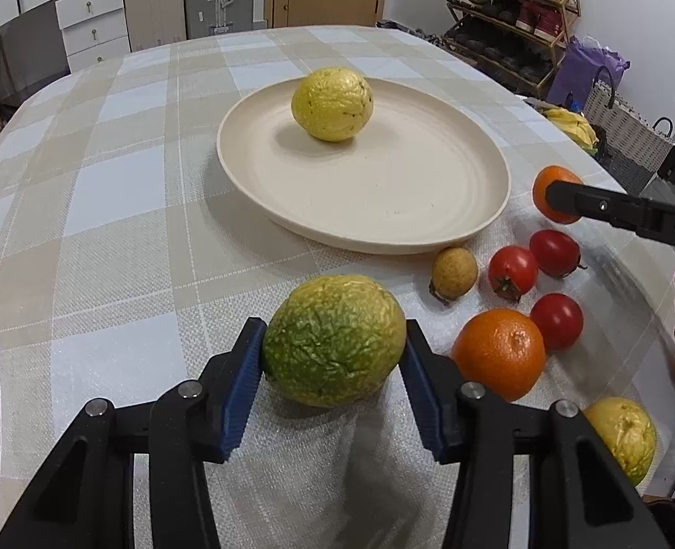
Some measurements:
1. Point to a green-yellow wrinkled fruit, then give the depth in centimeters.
(335, 341), 9.5 centimeters
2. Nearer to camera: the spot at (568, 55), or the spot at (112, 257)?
The spot at (112, 257)
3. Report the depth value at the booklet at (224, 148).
I can't find the booklet in this picture.
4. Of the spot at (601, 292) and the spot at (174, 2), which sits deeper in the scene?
The spot at (174, 2)
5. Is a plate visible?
Yes
